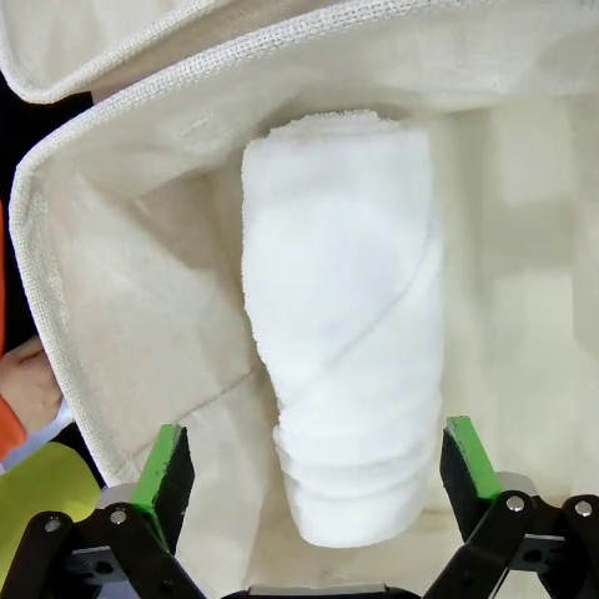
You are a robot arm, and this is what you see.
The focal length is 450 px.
the white towel width estimate (inches) ... 3
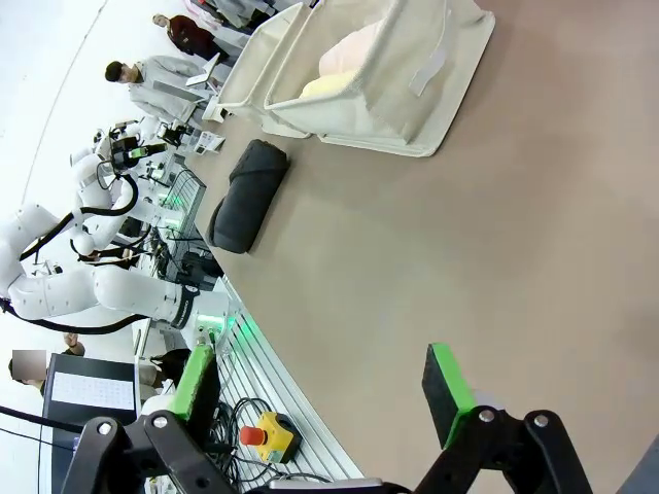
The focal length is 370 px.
the dark grey towel width estimate (inches) ... 3
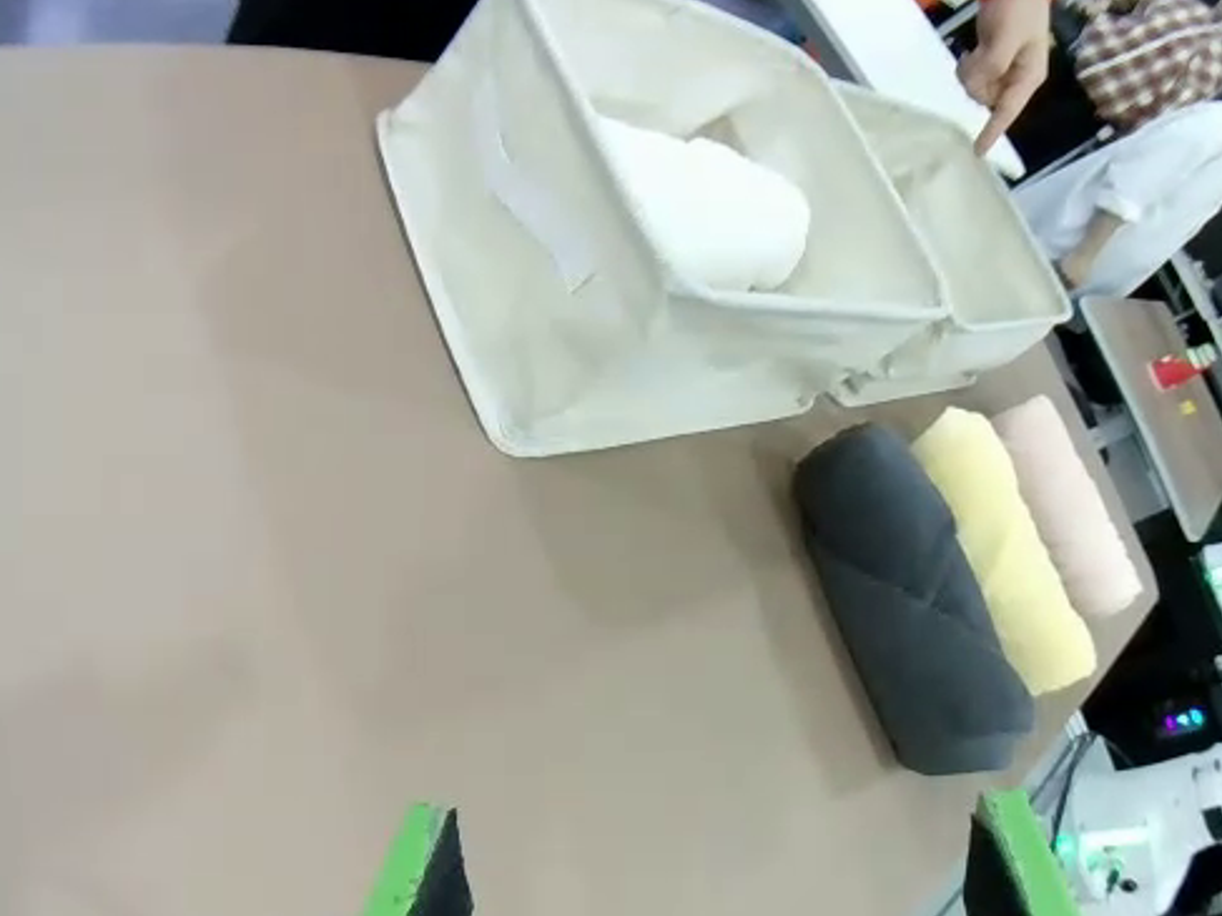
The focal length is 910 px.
the grey towel width estimate (inches) ... 4
